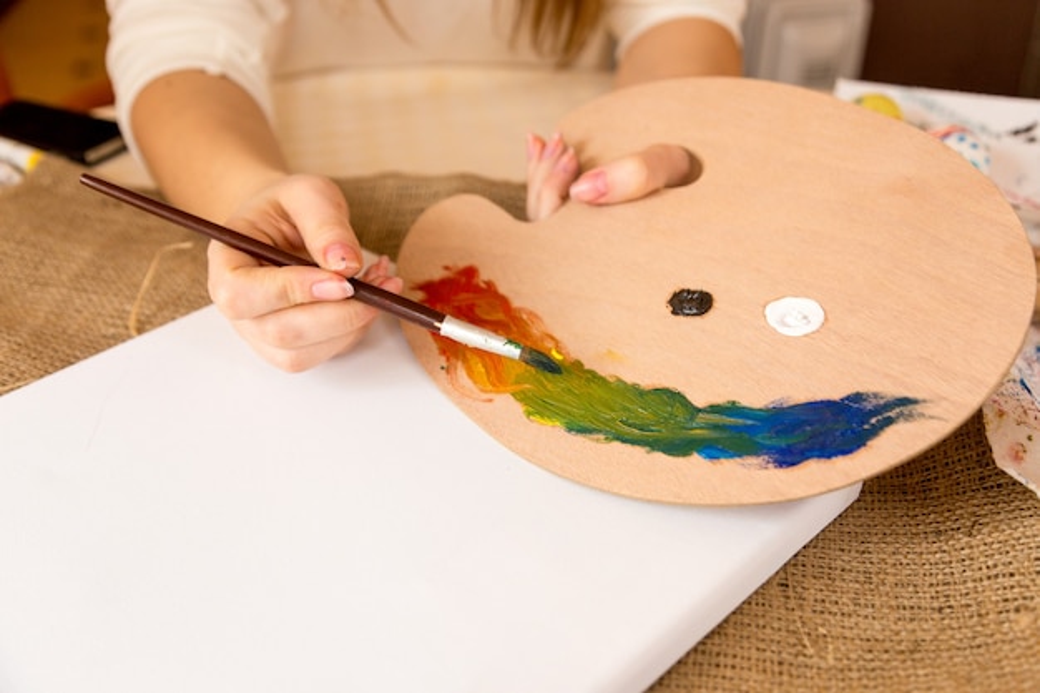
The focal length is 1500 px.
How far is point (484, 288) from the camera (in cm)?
80.5
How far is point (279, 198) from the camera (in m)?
0.792
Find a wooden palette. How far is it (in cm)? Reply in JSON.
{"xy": [753, 248], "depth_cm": 76.8}
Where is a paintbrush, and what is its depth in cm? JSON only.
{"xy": [359, 286], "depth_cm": 74.4}
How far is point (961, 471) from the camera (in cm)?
75.0
